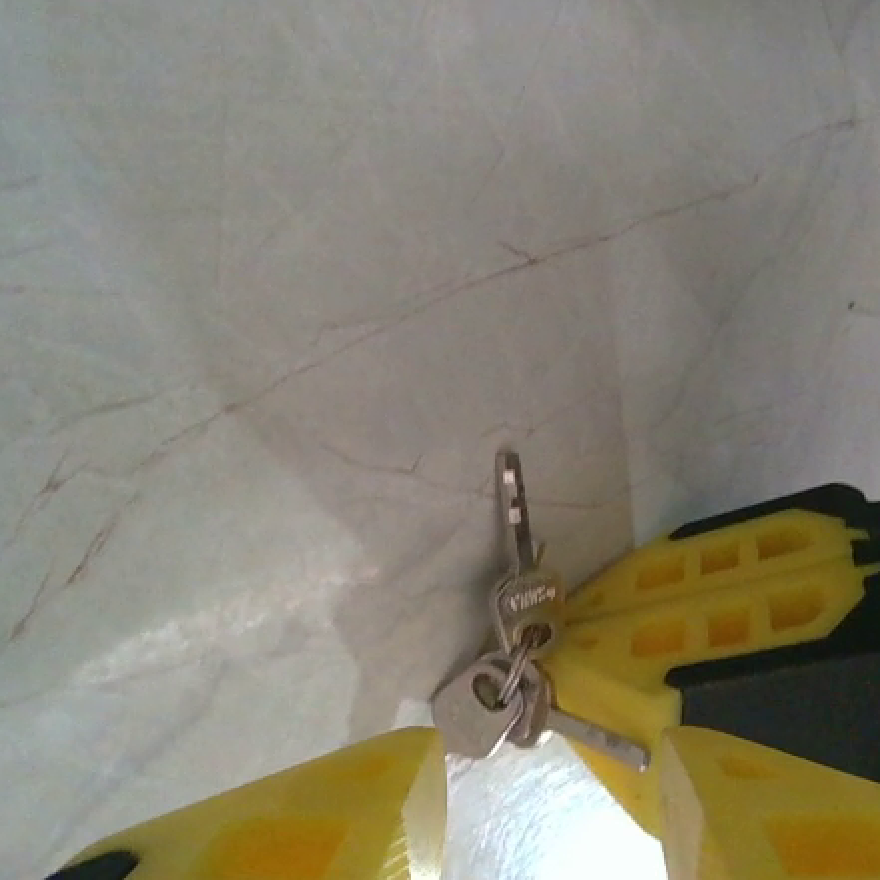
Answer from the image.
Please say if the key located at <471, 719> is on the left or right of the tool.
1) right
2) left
2
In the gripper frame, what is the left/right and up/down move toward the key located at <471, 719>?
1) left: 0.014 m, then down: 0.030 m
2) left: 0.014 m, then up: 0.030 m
1
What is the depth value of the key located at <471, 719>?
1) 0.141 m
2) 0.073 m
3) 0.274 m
1
